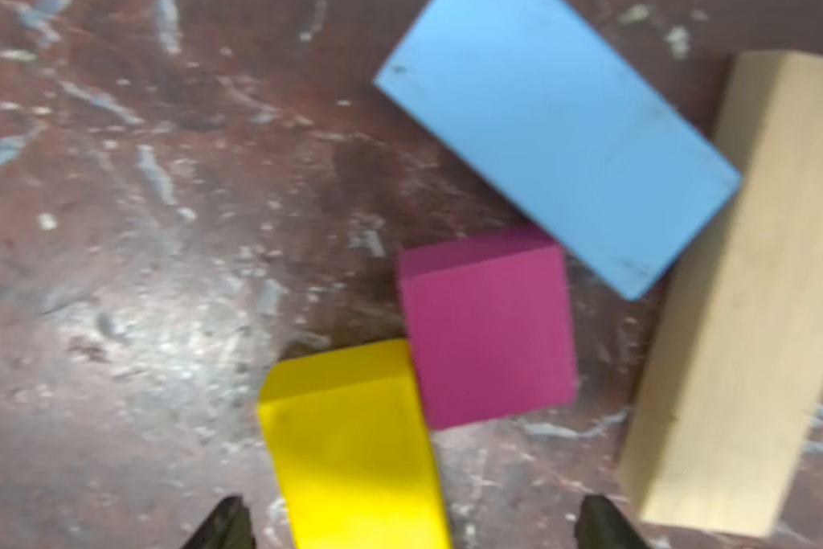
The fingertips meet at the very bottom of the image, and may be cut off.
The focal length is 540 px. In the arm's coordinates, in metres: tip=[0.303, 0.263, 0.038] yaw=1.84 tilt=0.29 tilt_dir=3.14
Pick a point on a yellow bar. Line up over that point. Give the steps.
Yellow bar: at (341, 415)
Where the gripper would land: (411, 480)
Error right in the image ≈ -0.014 m
Error up in the image ≈ 0.014 m
Image right, in the arm's axes = (cos(yaw), sin(yaw)) = (cos(1.84), sin(1.84)) = (-0.266, 0.964)
Image up, in the arm's axes = (-sin(yaw), cos(yaw)) = (-0.964, -0.266)
Move = error right × image right + error up × image up = -0.014 × (-0.266, 0.964) + 0.014 × (-0.964, -0.266) = (-0.010, -0.017) m
Target = tip + move = (0.303, 0.263) + (-0.010, -0.017) = (0.293, 0.246) m
Length of the move = √((-0.010)² + (-0.017)²) = 0.01972 m
Lined up before moving (within 0.02 m)? 0.01972 < 0.02, so yes
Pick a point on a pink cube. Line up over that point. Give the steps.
Pink cube: at (481, 288)
Where the gripper would land: (411, 480)
Error right in the image ≈ 0.012 m
Error up in the image ≈ 0.037 m
Image right, in the arm's axes = (cos(yaw), sin(yaw)) = (cos(1.84), sin(1.84)) = (-0.266, 0.964)
Image up, in the arm's axes = (-sin(yaw), cos(yaw)) = (-0.964, -0.266)
Move = error right × image right + error up × image up = 0.012 × (-0.266, 0.964) + 0.037 × (-0.964, -0.266) = (-0.039, 0.002) m
Target = tip + move = (0.303, 0.263) + (-0.039, 0.002) = (0.264, 0.265) m
Length of the move = √((-0.039)² + 0.002²) = 0.039 m
Lined up before moving (within 0.02 m)? 0.039 ≥ 0.02, so no
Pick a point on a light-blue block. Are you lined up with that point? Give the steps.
Light-blue block: at (501, 70)
Where the gripper would land: (411, 480)
Error right in the image ≈ 0.014 m
Error up in the image ≈ 0.073 m
Image right, in the arm's axes = (cos(yaw), sin(yaw)) = (cos(1.84), sin(1.84)) = (-0.266, 0.964)
Image up, in the arm's axes = (-sin(yaw), cos(yaw)) = (-0.964, -0.266)
Move = error right × image right + error up × image up = 0.014 × (-0.266, 0.964) + 0.073 × (-0.964, -0.266) = (-0.074, -0.006) m
Target = tip + move = (0.303, 0.263) + (-0.074, -0.006) = (0.229, 0.257) m
Length of the move = √((-0.074)² + (-0.006)²) = 0.074 m
Lined up (within 0.02 m)? 0.074 ≥ 0.02, so no
